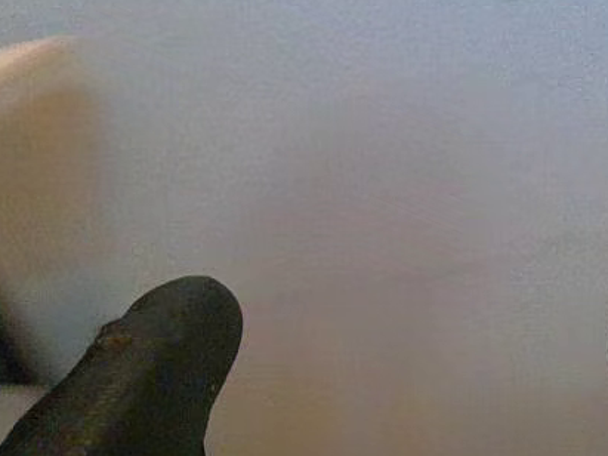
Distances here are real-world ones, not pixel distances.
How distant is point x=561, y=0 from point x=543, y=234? 149 millimetres or so.
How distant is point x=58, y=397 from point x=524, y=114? 348 millimetres or so.
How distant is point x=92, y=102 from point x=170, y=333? 316 millimetres or so.
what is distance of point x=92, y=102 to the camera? Looks like 366 millimetres.
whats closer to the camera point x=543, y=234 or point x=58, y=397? Point x=58, y=397, I think.
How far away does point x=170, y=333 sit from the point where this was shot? 78 millimetres from the camera.
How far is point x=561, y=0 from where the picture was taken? Close to 332 millimetres.
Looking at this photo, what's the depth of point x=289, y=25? 346 millimetres.
